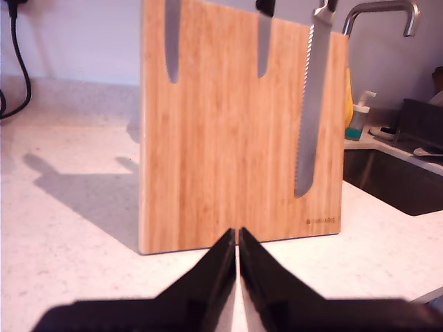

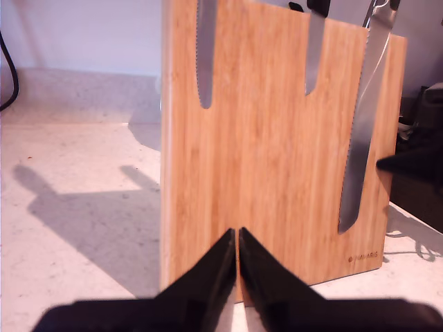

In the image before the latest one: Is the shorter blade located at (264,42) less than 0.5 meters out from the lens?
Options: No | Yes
Yes

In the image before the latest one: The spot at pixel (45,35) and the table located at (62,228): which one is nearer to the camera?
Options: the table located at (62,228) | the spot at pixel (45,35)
the table located at (62,228)

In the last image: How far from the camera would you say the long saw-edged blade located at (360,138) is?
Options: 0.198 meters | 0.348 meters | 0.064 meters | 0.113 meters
0.348 meters

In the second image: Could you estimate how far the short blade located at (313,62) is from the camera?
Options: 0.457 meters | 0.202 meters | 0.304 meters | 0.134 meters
0.304 meters

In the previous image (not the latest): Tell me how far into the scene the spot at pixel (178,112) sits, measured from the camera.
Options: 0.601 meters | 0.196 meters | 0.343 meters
0.343 meters

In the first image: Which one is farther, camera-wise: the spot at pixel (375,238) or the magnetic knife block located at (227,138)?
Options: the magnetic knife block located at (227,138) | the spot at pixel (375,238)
the spot at pixel (375,238)

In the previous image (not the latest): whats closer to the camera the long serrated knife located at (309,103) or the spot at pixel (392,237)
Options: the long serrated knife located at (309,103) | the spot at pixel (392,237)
the long serrated knife located at (309,103)

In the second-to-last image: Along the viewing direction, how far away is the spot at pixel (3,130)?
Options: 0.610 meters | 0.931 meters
0.610 meters

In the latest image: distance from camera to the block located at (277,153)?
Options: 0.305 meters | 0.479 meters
0.305 meters

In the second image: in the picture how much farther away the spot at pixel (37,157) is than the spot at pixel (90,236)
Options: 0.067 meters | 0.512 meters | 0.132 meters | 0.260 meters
0.132 meters

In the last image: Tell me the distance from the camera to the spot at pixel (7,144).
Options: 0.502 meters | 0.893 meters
0.502 meters

